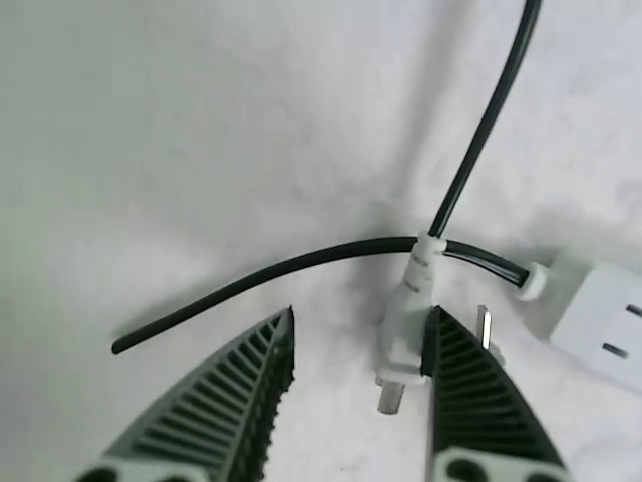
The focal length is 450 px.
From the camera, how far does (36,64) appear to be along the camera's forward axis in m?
0.12

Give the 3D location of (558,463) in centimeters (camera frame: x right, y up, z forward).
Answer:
(4.0, -3.7, 7.6)

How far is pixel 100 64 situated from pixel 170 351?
85 millimetres

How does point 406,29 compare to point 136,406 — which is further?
point 136,406

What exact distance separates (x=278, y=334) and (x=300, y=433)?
58 mm

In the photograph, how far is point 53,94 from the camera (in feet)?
0.40

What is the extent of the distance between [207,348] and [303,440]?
0.05 metres

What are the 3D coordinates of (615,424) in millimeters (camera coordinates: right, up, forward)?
(99, -61, 152)

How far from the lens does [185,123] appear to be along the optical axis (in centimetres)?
12.4

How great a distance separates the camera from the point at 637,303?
11.9cm

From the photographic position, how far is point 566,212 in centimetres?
13.1

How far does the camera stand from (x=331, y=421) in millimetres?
151

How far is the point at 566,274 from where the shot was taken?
0.13 m

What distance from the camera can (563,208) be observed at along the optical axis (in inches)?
5.16

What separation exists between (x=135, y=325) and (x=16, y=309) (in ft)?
0.12

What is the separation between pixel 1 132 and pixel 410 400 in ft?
0.48

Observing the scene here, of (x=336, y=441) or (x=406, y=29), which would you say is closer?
(x=406, y=29)

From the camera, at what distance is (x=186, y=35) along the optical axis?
4.63 inches

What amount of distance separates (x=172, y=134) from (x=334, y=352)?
0.08m

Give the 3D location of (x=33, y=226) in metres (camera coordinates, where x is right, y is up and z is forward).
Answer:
(-0.083, 0.005, 0.132)
